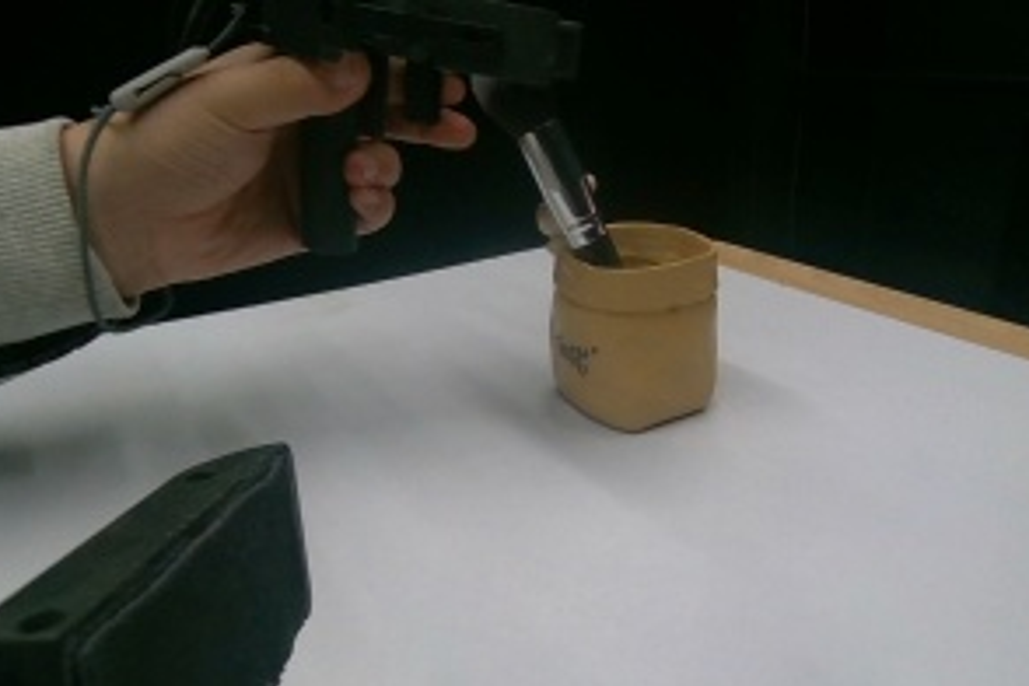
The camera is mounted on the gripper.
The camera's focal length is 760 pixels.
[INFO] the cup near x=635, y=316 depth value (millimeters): 322
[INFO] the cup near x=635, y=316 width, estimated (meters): 0.075
